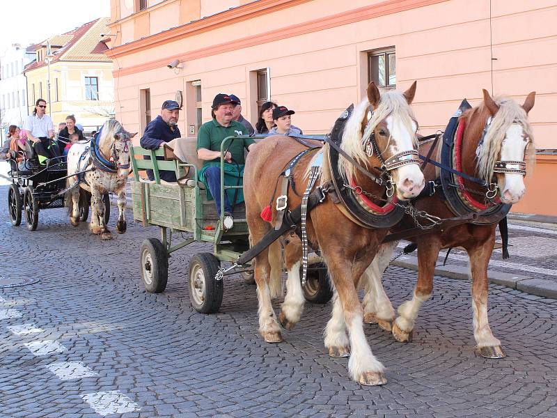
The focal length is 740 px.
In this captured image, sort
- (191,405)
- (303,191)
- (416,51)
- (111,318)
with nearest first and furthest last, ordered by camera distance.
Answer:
1. (191,405)
2. (303,191)
3. (111,318)
4. (416,51)

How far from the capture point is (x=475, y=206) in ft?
16.0

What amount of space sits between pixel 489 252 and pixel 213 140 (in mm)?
2843

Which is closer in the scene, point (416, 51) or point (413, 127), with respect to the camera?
point (413, 127)

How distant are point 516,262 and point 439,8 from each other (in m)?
5.89

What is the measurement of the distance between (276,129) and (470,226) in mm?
3891

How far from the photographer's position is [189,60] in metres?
19.8

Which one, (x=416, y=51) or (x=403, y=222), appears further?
(x=416, y=51)

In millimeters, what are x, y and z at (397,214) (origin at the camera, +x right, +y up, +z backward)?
(761, -33, -4703)

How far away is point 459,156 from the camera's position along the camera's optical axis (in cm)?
494

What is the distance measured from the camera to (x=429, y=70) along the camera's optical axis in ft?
41.9

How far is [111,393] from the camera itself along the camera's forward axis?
4477 millimetres

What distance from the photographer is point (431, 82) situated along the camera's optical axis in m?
12.8

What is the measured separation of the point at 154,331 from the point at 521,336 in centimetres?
287

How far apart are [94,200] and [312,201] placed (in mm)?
7428

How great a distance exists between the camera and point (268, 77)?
16.7 metres

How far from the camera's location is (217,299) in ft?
20.8

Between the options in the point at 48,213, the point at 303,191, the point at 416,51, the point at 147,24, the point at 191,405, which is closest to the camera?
the point at 191,405

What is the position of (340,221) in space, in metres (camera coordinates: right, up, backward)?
(0.40, -0.08, -4.74)

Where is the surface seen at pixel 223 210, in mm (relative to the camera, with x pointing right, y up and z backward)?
(-467, -9, -6309)

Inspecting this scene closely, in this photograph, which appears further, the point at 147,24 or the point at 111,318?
the point at 147,24

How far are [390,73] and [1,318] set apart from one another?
9248mm

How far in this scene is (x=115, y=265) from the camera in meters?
9.16
